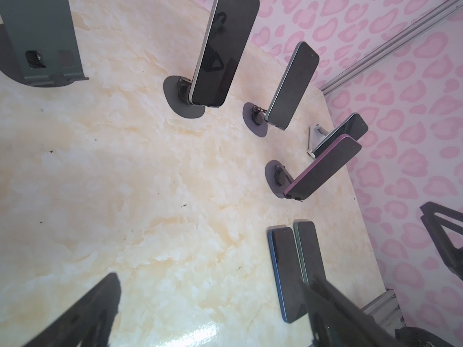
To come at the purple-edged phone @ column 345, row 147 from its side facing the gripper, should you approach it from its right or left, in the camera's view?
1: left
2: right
1
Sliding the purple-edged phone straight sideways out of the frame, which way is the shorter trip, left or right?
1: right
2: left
1
